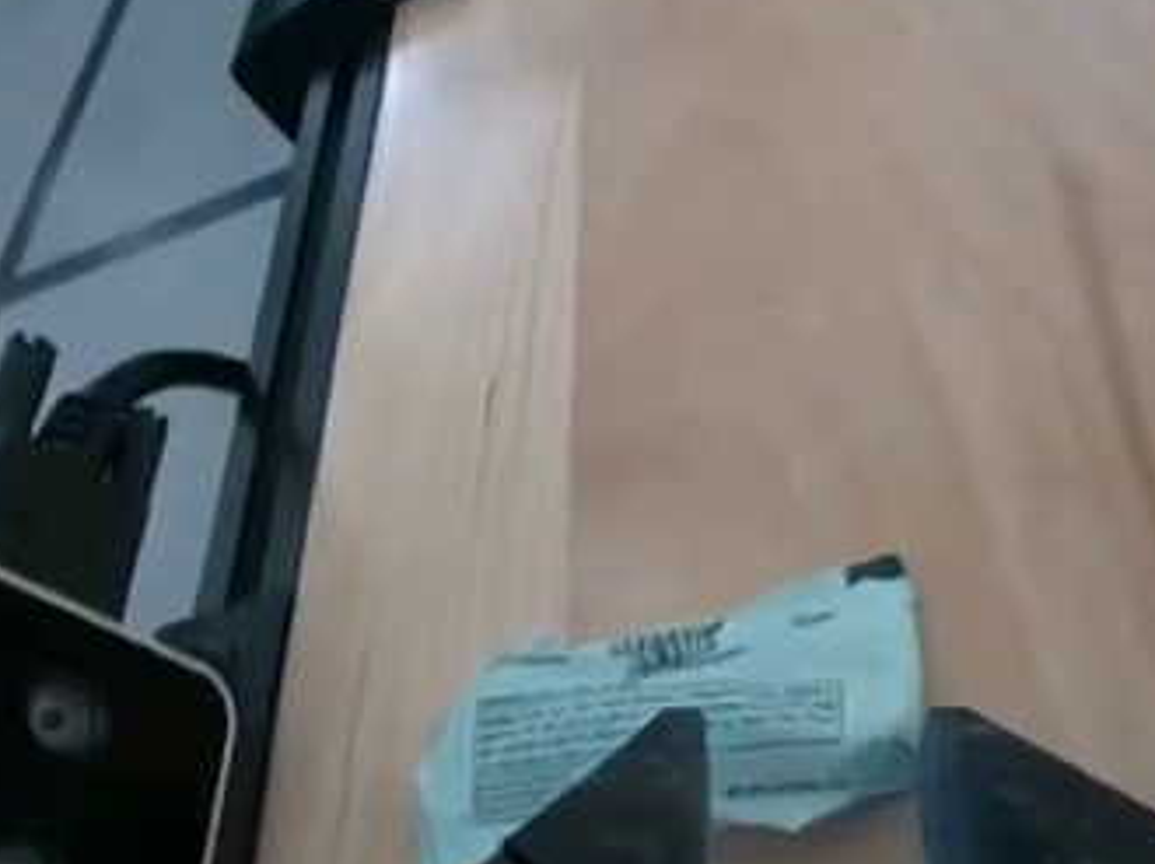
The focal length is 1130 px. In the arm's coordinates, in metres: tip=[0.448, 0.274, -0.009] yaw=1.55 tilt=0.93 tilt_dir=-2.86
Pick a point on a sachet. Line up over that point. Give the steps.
Sachet: at (789, 701)
Spot straight below the gripper: (813, 750)
Gap right in the picture ~ 0.001 m
Gap up in the picture ~ 0.001 m
Picture right, in the arm's axes = (cos(yaw), sin(yaw)) = (cos(1.55), sin(1.55)) = (0.021, 1.000)
Picture up, in the arm's axes = (-sin(yaw), cos(yaw)) = (-1.000, 0.021)
Move = gap right * picture right + gap up * picture up = 0.001 * (0.021, 1.000) + 0.001 * (-1.000, 0.021) = (-0.001, 0.001) m
Target = tip + move = (0.448, 0.274) + (-0.001, 0.001) = (0.447, 0.275) m
Distance to move = sqrt((-0.001)**2 + 0.001**2) = 0.001 m
Already lined up (within 0.02 m)? 0.001 < 0.02, so yes
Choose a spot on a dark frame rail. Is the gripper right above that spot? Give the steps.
Dark frame rail: at (295, 309)
Spot straight below the gripper: (813, 750)
Gap right in the picture ~ -0.067 m
Gap up in the picture ~ 0.069 m
Picture right, in the arm's axes = (cos(yaw), sin(yaw)) = (cos(1.55), sin(1.55)) = (0.021, 1.000)
Picture up, in the arm's axes = (-sin(yaw), cos(yaw)) = (-1.000, 0.021)
Move = gap right * picture right + gap up * picture up = -0.067 * (0.021, 1.000) + 0.069 * (-1.000, 0.021) = (-0.070, -0.066) m
Target = tip + move = (0.448, 0.274) + (-0.070, -0.066) = (0.378, 0.208) m
Distance to move = sqrt((-0.070)**2 + (-0.066)**2) = 0.096 m
Lined up (within 0.02 m)? 0.096 >= 0.02, so no
